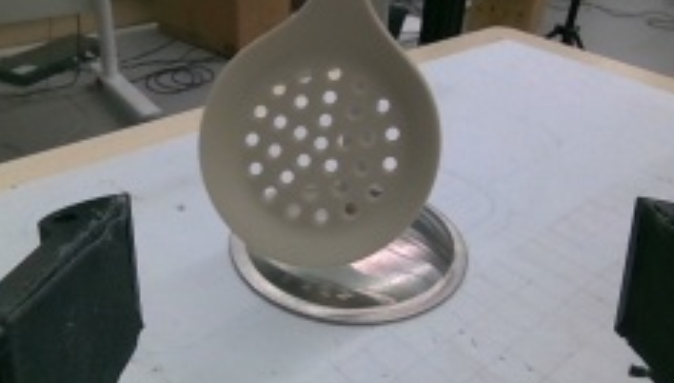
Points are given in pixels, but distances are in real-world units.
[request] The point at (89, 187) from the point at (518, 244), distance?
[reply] 29.8 centimeters.
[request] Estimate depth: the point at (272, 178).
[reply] 27.9 centimeters.
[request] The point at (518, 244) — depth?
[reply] 41.1 centimeters.
